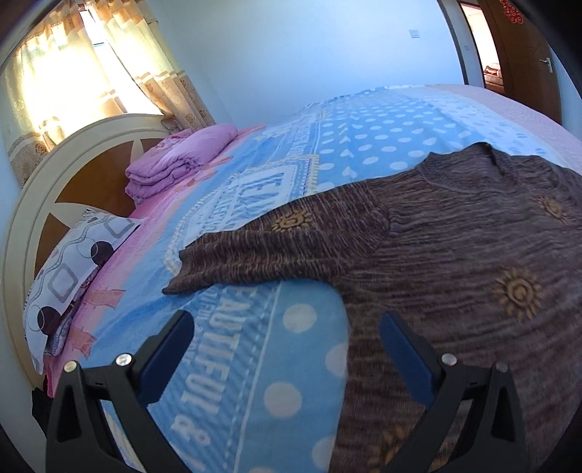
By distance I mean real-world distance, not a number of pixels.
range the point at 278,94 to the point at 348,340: 227.0 centimeters
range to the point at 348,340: 15.8 centimeters
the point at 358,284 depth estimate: 18.7 centimeters
